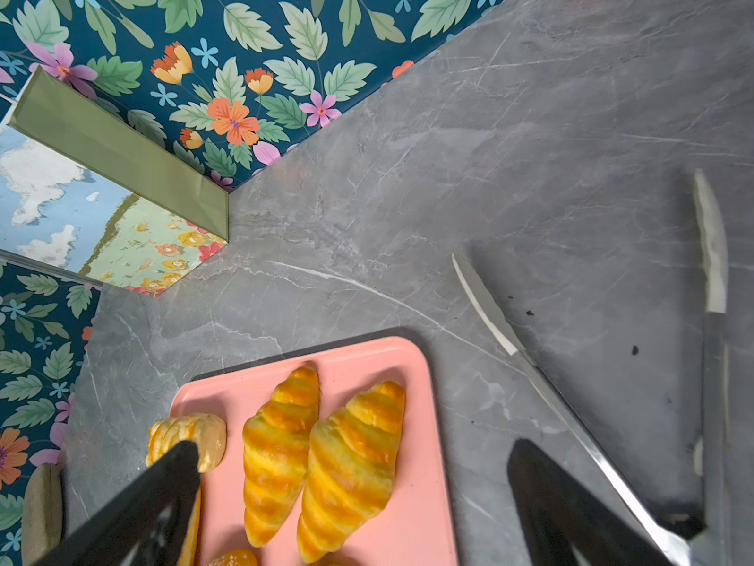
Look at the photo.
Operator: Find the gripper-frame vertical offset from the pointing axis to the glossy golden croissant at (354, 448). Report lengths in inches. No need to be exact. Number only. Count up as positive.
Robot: -5
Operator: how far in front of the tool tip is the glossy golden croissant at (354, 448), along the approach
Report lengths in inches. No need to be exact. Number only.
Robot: 4
